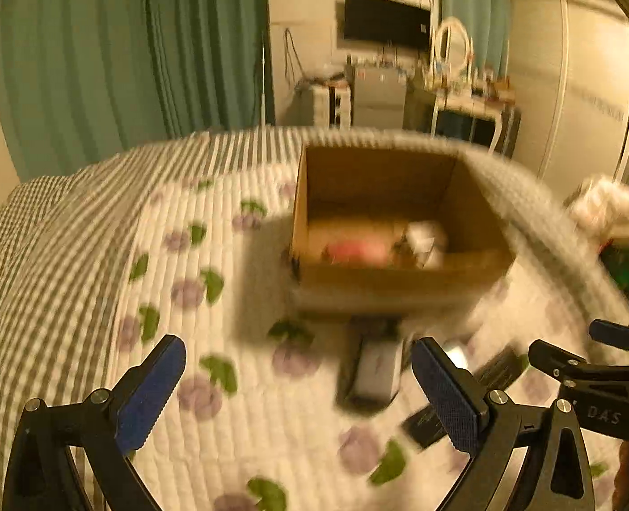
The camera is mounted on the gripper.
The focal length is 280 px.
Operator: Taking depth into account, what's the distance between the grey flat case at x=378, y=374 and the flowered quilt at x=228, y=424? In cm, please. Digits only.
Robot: 13.9
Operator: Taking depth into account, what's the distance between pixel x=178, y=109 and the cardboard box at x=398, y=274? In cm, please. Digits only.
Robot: 233.0
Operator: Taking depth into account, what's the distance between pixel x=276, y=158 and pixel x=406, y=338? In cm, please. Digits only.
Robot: 40.1
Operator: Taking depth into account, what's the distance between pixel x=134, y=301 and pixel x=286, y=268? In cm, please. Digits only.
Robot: 19.0
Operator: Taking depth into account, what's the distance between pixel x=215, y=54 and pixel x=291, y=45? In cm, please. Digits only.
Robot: 59.0
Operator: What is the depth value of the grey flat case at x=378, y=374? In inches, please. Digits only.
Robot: 9.0
